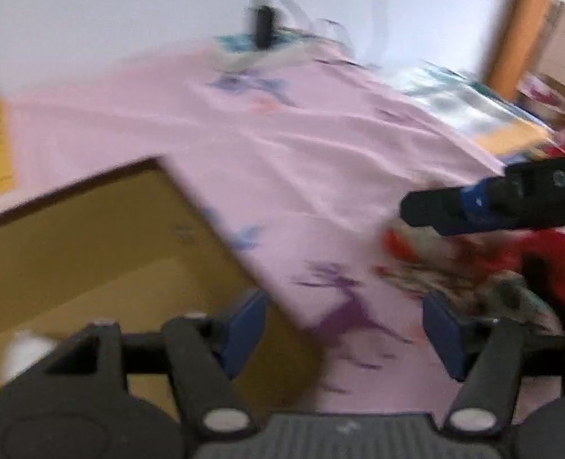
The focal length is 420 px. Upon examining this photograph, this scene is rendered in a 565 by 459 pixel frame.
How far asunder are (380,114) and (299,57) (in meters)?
0.19

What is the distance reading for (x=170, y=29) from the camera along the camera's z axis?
635 mm

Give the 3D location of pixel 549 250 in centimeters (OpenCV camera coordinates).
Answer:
(23.5, 2.3, 32.1)

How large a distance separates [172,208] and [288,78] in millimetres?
387

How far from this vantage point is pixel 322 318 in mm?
339

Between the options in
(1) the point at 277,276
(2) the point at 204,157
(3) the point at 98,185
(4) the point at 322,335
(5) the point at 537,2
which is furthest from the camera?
(5) the point at 537,2

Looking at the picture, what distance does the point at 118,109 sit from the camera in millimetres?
528

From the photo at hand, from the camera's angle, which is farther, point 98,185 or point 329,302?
point 329,302

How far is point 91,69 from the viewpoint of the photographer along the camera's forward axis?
60.0 cm

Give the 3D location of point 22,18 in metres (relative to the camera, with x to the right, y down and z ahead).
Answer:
(-0.397, -0.290, 0.474)

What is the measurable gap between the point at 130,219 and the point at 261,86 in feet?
1.18

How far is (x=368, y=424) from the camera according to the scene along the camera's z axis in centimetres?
5.9

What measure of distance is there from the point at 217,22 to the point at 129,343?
709mm

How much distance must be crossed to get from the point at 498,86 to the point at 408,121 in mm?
1151

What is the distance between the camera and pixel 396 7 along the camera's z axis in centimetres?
89.5

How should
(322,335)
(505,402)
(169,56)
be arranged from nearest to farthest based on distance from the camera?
1. (505,402)
2. (322,335)
3. (169,56)

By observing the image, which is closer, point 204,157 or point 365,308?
point 365,308

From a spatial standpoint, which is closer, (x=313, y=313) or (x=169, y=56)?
(x=313, y=313)

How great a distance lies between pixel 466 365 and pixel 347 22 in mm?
906

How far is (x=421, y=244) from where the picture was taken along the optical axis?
344mm

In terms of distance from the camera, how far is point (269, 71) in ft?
2.08

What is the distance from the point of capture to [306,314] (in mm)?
341

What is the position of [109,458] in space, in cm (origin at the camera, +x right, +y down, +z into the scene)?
(-2.6, 3.3, 5.0)
